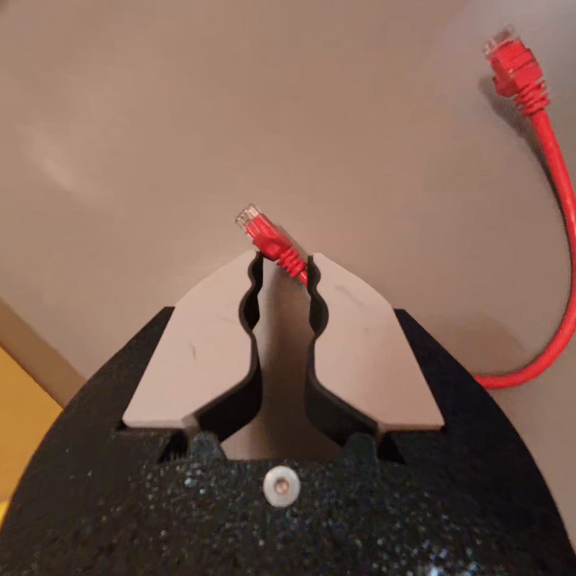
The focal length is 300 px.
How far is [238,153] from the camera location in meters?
0.17

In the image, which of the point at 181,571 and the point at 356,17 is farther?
the point at 356,17

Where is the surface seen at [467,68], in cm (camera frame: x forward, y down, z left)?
(16.0, -11.9, -9.7)

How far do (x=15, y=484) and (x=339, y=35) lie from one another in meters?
0.27

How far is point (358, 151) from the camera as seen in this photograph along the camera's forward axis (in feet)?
0.54

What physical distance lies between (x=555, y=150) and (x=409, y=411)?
157 millimetres

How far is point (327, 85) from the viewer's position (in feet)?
0.56

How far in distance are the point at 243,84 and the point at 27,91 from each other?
0.16 m

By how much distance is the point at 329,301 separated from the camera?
9.6cm

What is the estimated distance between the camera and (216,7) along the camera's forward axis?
0.19m

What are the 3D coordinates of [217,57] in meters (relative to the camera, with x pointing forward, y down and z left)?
(0.184, -0.145, 0.044)

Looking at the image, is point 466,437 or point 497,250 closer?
point 466,437

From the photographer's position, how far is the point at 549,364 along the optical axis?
0.445ft

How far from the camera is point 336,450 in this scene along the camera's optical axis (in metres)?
0.15

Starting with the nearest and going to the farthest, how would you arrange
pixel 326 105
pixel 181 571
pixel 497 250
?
pixel 181 571 < pixel 497 250 < pixel 326 105

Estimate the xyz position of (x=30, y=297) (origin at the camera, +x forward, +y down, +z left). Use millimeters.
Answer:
(184, 6, 160)

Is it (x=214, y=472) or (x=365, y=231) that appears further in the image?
(x=365, y=231)

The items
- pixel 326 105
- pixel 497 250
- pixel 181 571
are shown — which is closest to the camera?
pixel 181 571

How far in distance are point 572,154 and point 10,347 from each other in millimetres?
329

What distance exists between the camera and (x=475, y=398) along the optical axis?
6.8 cm

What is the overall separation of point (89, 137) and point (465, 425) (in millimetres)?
245

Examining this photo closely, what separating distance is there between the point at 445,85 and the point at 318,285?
0.14 meters

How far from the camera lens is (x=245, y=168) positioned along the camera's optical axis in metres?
0.17
